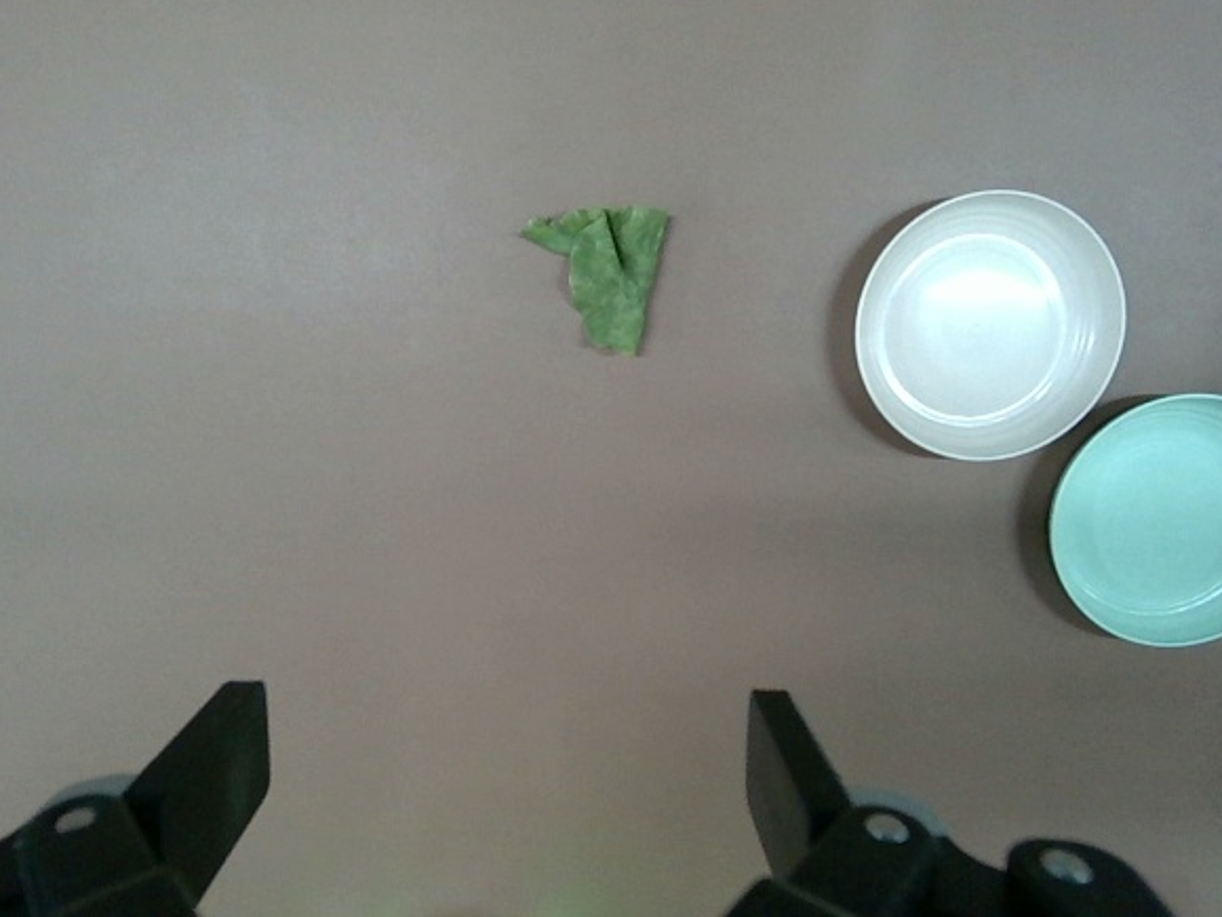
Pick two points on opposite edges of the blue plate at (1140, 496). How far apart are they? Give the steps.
True size ≈ 18.4 cm
Edge pixels: (1138, 407), (1138, 641)
Size in pixels = 641 − 407 = 234 px
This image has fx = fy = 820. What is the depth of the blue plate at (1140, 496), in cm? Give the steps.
Distance from the camera = focal length × true size / size in pixels = 820 × 18.4 / 234 = 64.5 cm
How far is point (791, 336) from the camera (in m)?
0.623
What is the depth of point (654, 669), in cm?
66.2
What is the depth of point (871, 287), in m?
0.597
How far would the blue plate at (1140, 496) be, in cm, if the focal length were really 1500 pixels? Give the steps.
Distance from the camera = focal length × true size / size in pixels = 1500 × 18.4 / 234 = 117.9 cm
